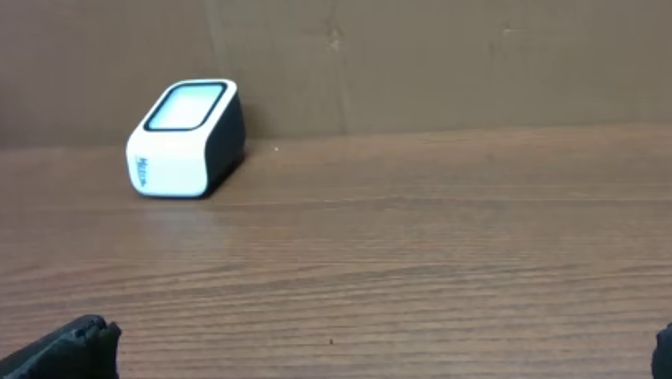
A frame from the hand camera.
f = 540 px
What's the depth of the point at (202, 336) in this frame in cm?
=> 38.7
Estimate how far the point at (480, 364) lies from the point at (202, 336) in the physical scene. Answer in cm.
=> 18.8
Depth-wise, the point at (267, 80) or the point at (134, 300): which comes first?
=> point at (134, 300)
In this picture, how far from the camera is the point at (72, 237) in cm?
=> 54.0
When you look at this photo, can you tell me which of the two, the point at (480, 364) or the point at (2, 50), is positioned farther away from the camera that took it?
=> point at (2, 50)
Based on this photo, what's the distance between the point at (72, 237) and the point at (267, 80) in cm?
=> 26.6
